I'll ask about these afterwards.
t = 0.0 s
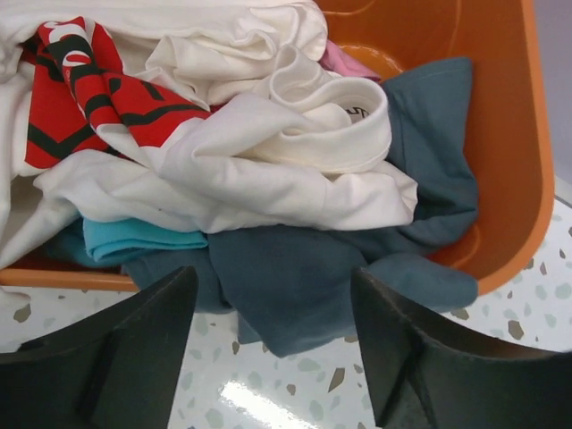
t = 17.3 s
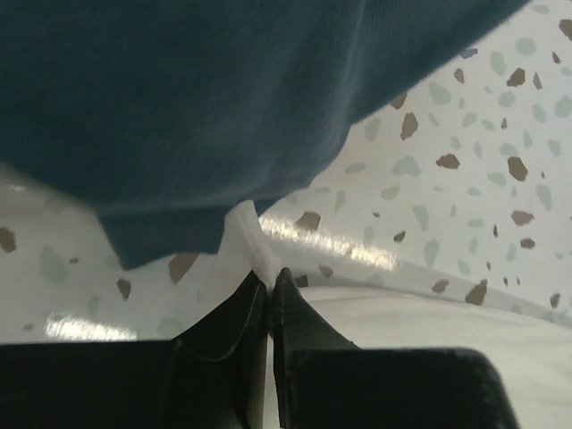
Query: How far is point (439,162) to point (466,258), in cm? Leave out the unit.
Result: 7.3
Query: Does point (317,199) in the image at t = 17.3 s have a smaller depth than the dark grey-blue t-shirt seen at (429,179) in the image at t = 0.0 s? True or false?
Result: true
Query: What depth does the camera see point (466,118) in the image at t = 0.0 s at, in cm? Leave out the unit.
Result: 25.9
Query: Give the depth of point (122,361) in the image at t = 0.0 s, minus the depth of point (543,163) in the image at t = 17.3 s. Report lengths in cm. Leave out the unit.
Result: -19.1
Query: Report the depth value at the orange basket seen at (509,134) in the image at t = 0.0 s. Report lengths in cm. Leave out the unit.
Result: 22.4
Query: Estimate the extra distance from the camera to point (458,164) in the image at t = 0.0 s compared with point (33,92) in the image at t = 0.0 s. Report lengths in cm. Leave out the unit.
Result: 6.1
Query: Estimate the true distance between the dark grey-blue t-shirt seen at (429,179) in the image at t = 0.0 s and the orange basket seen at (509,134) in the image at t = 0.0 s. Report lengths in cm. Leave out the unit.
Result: 6.0
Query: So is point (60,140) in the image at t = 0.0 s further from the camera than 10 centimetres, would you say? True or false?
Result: true
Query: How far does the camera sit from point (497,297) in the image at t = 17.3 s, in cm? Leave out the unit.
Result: 25.8
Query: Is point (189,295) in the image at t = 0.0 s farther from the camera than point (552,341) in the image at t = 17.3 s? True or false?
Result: false
